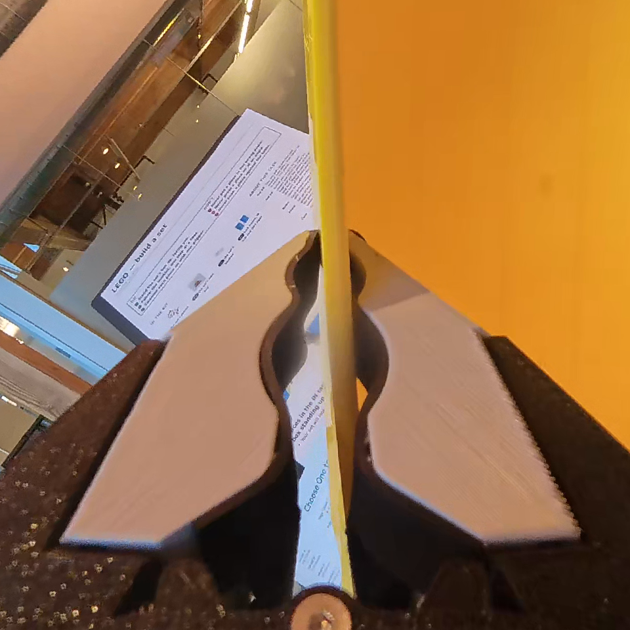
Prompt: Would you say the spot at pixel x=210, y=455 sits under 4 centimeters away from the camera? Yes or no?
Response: No

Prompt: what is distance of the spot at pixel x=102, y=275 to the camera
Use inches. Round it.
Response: ~149 inches

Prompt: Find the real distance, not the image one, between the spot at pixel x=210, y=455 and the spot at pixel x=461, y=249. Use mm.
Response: ~155 millimeters

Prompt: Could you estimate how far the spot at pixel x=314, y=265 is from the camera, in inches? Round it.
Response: ~5 inches

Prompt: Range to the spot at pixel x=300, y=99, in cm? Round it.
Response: ~395 centimeters

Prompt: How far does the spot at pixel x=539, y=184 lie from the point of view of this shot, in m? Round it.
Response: ~0.20 meters

